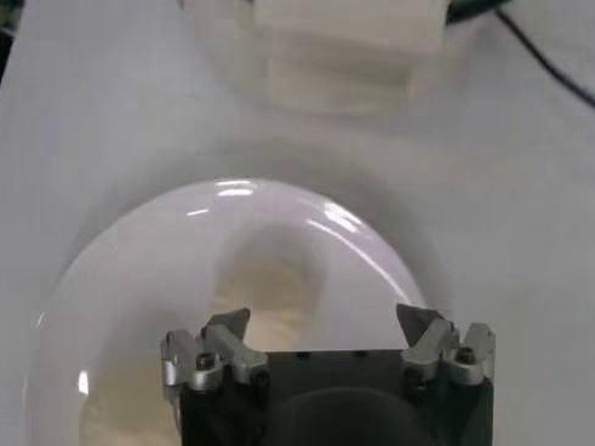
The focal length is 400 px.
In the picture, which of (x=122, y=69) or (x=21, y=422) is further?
(x=122, y=69)

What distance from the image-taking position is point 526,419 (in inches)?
13.13

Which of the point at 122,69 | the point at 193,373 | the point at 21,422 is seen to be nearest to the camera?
the point at 193,373

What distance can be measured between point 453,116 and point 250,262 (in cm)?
23.2

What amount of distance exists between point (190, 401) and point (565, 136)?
1.330 feet

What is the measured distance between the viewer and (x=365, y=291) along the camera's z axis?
33.0 centimetres

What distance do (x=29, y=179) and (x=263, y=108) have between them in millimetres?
206

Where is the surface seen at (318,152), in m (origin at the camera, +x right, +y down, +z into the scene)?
(0.019, -0.063, 0.359)

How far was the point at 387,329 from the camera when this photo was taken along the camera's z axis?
1.073ft

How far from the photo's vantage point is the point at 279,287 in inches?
13.08

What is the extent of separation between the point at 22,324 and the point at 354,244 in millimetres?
275

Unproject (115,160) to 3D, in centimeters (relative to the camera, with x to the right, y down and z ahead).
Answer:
(-15.5, -5.3, 34.8)

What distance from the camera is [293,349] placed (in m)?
0.326

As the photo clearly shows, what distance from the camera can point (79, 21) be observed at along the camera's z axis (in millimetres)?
365

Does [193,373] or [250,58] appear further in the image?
[250,58]

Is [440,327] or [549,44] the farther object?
[549,44]

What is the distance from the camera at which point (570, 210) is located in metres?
0.364

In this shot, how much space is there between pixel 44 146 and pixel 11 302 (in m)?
0.131

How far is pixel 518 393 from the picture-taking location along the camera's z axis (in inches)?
13.25

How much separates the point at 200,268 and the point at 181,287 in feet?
0.072

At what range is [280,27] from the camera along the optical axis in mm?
165

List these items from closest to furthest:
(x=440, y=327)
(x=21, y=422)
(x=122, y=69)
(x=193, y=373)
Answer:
(x=193, y=373)
(x=440, y=327)
(x=21, y=422)
(x=122, y=69)

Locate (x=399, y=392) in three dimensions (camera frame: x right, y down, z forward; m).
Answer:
(0.038, 0.063, 0.146)
